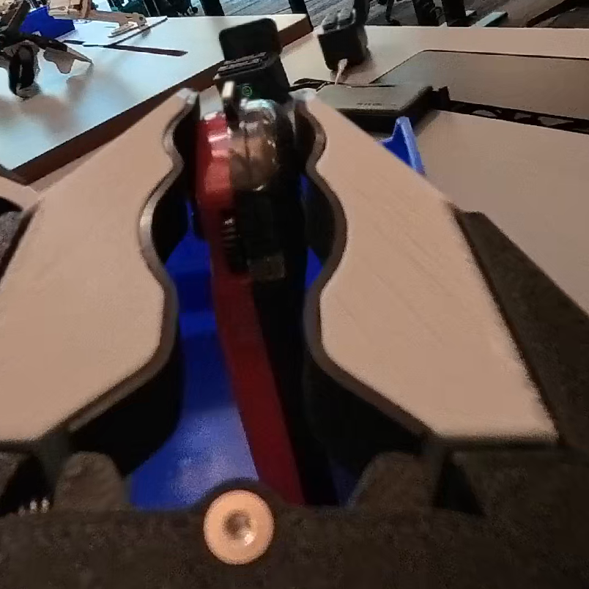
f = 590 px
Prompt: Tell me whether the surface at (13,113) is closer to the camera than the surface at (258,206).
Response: no

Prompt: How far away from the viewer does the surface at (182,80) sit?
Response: 0.787 metres

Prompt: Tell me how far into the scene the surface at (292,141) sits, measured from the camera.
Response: 0.122 metres

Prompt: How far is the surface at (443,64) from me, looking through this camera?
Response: 0.587 metres

